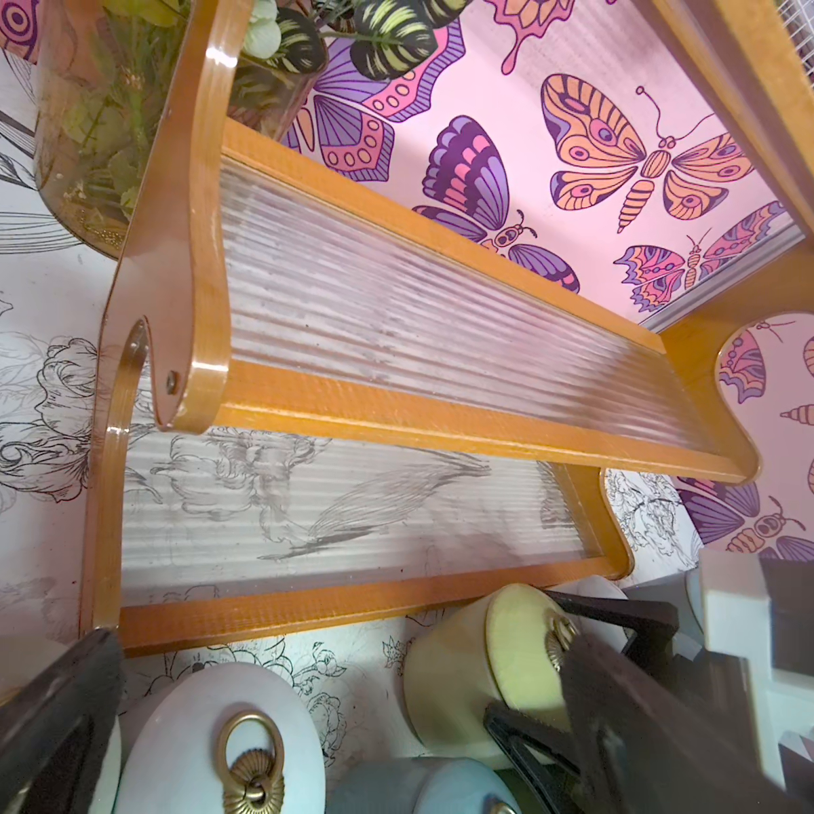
How much should the hand move in the plane perpendicular to the gripper's axis to point right at the white cylindrical tea canister near 223,732? Answer in centimeters. Roughly is fine. Tell me briefly.
About 4cm left and 7cm down.

distance camera the white cylindrical tea canister near 223,732
Answer in centimeters. Roughly is fine. Tell me briefly.
It's about 15cm away.

